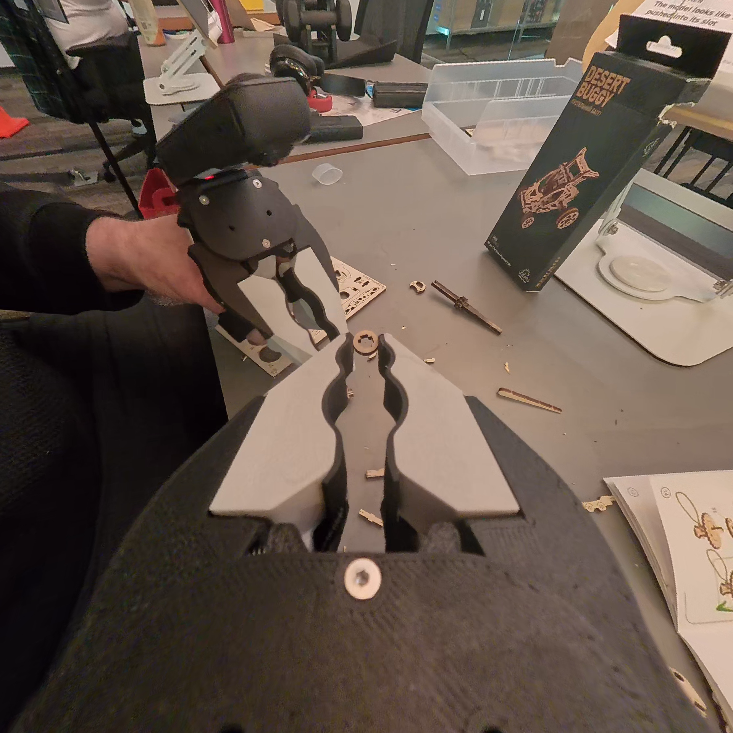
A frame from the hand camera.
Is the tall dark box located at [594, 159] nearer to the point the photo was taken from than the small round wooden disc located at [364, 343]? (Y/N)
N
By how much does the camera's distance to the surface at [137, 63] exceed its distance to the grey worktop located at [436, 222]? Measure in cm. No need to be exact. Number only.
101
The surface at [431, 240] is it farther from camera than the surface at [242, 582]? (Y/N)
Y
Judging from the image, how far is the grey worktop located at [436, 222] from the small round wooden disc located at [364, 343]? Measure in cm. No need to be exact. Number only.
36
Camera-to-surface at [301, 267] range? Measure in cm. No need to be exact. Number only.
23
